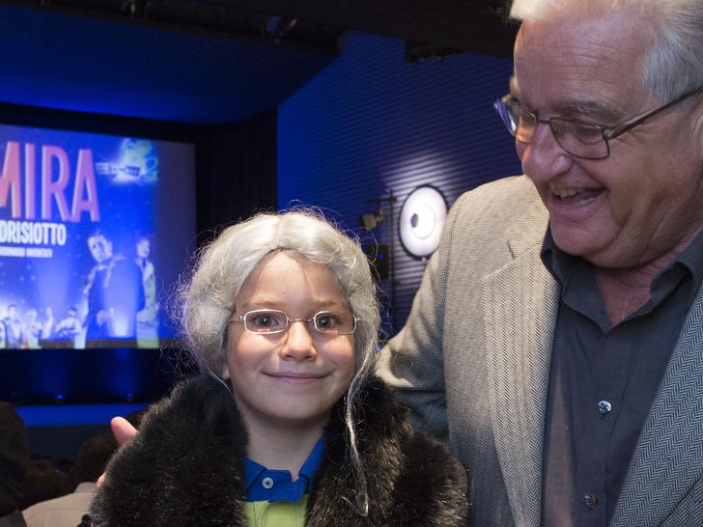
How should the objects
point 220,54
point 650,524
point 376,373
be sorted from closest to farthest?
point 650,524 → point 376,373 → point 220,54

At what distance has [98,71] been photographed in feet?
41.0

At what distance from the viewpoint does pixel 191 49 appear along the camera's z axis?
1213cm

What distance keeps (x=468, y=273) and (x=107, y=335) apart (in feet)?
43.0

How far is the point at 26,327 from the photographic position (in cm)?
1348

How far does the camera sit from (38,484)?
4.15 meters

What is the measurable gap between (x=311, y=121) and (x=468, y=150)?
360 cm

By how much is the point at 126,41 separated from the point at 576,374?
11.1 metres

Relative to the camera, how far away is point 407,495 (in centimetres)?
129

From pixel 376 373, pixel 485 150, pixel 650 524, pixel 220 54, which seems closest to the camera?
pixel 650 524

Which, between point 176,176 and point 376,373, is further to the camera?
point 176,176

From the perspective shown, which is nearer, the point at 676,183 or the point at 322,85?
the point at 676,183

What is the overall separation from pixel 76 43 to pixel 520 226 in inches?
435

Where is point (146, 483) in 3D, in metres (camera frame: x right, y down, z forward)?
(-0.26, 0.28, 1.27)

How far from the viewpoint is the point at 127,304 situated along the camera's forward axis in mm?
14246

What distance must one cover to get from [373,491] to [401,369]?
31 centimetres

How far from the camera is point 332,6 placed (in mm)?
4009

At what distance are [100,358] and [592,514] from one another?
1410 cm

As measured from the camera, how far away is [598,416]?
130 cm

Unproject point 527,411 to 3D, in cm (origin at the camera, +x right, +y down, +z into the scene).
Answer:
(22, 19, 131)

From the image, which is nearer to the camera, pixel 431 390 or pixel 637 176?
pixel 637 176

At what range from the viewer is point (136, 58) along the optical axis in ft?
40.0

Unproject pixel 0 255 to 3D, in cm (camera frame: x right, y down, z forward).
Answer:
(-460, -11, 1313)
